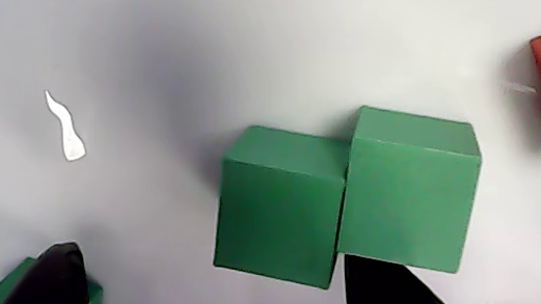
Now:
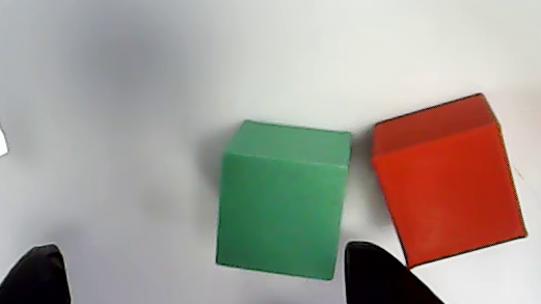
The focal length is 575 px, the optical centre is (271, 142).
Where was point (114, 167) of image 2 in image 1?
[266, 103]
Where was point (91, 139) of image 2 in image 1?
[238, 73]
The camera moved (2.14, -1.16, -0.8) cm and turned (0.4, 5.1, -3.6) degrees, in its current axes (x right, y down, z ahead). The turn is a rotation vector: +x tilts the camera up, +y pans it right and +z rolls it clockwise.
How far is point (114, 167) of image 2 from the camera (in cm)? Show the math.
Same point in image 1: (266, 103)
Lens distortion: too large to triangulate
Estimated depth ≈ 10.9 cm
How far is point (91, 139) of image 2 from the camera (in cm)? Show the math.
Same point in image 1: (238, 73)
Lens distortion: too large to triangulate
Estimated depth ≈ 10.9 cm
